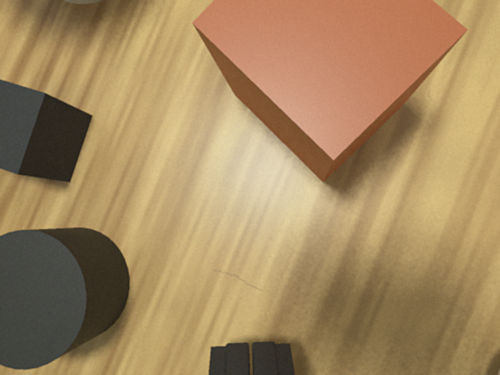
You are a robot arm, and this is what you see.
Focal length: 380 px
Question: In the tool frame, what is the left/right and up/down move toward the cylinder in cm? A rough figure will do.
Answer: left 6, up 2

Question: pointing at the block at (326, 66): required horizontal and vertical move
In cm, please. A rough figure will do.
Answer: right 2, up 10

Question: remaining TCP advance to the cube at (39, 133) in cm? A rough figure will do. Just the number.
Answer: 4

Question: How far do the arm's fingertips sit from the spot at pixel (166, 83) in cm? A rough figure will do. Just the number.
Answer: 11

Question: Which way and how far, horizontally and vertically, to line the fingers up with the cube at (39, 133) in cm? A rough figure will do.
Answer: left 7, up 7

